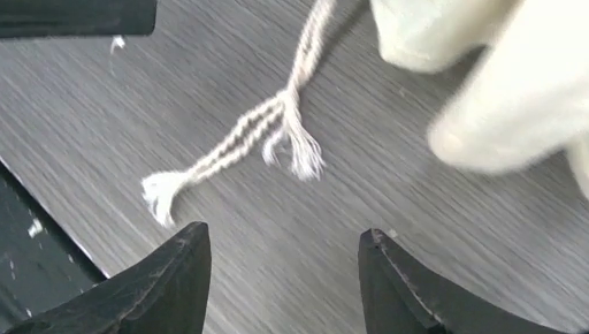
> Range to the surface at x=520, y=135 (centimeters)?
Estimated at 13.4 centimeters.
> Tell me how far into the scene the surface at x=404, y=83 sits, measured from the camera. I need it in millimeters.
Close to 253 millimeters.
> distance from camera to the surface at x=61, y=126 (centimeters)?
I'd say 28.8 centimeters.
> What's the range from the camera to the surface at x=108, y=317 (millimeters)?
Somewhere near 80 millimeters.
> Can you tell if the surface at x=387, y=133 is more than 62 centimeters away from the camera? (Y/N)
N
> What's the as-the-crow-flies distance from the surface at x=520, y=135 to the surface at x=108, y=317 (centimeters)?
Just about 11.1 centimeters.
